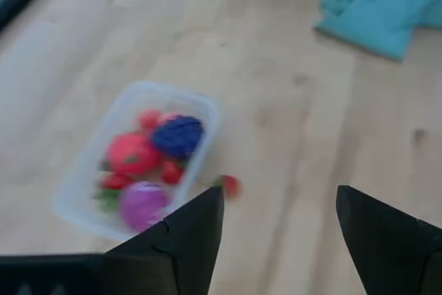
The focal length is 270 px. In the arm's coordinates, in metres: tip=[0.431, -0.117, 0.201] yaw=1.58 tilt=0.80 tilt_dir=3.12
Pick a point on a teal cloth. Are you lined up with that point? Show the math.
Teal cloth: pixel (381, 20)
Spot straight below the gripper: (261, 253)
Gap right in the picture ≈ 0.175 m
Gap up in the picture ≈ 0.316 m
Picture right, in the arm's axes = (cos(yaw), sin(yaw)) = (cos(1.58), sin(1.58)) = (-0.009, 1.000)
Picture up, in the arm's axes = (-sin(yaw), cos(yaw)) = (-1.000, -0.009)
Move = gap right · picture right + gap up · picture up = 0.175 · (-0.009, 1.000) + 0.316 · (-1.000, -0.009) = (-0.318, 0.172) m
New position = tip + move = (0.431, -0.117) + (-0.318, 0.172) = (0.113, 0.055) m
Length of the move = √((-0.318)² + 0.172²) = 0.362 m
Lined up (within 0.02 m)? 0.362 ≥ 0.02, so no
